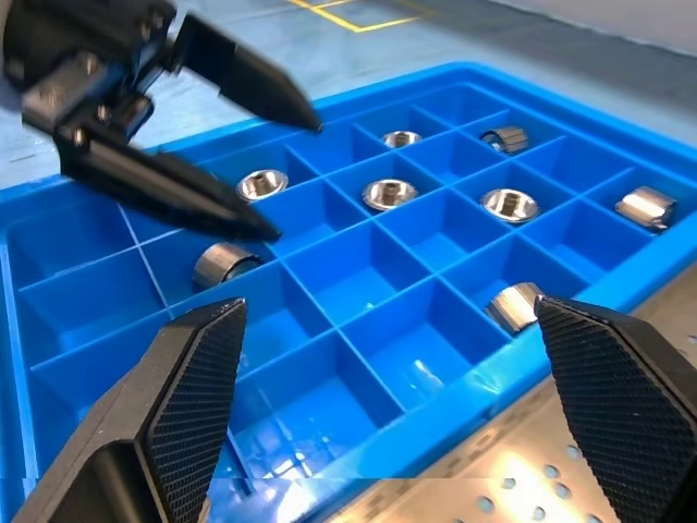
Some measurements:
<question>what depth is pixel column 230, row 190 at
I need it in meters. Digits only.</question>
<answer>0.159</answer>
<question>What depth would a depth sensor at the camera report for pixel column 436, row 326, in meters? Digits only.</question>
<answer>0.218</answer>
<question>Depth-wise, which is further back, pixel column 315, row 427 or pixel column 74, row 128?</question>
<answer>pixel column 315, row 427</answer>
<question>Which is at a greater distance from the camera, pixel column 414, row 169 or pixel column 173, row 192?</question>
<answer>pixel column 414, row 169</answer>
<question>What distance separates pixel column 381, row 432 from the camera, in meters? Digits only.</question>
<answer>0.131</answer>
